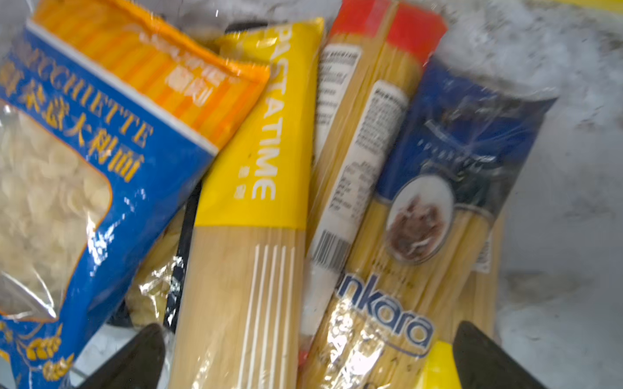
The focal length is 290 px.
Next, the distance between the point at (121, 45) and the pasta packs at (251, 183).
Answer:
approx. 4.7 inches
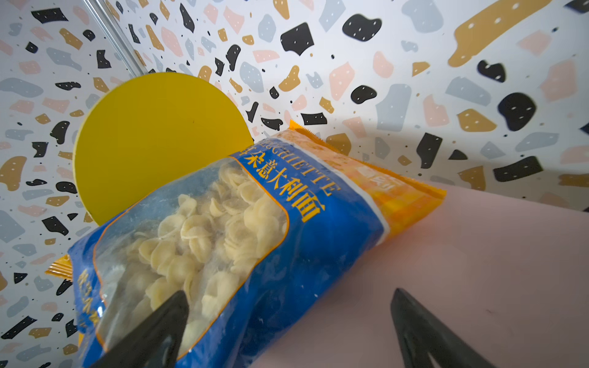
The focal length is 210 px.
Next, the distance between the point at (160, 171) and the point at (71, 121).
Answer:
approx. 20.9 inches
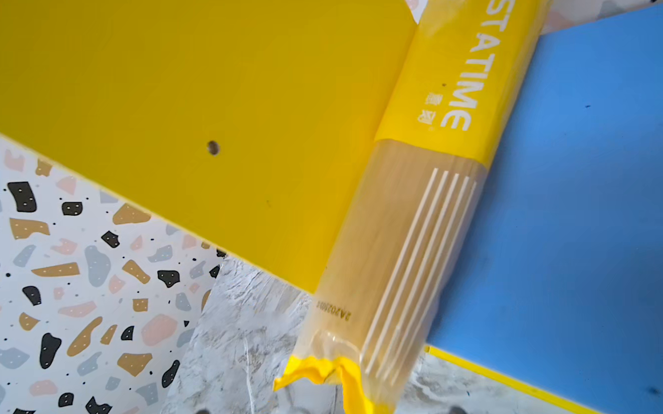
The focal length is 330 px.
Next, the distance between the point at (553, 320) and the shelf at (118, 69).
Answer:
approx. 7.9 inches
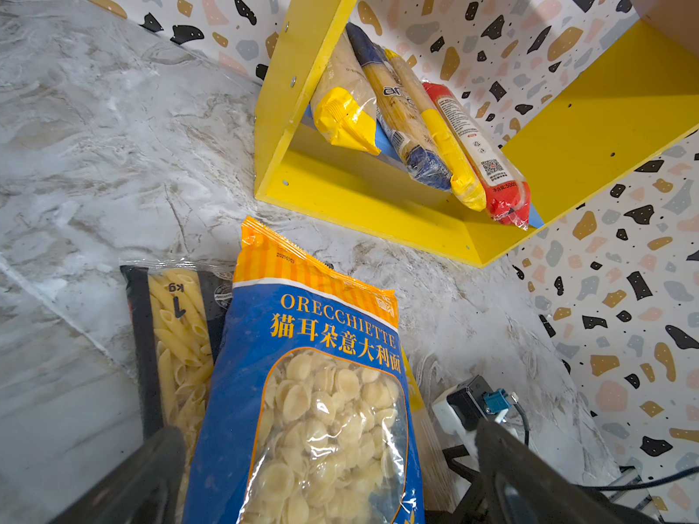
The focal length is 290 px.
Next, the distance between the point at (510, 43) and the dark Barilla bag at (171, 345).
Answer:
approx. 31.9 inches
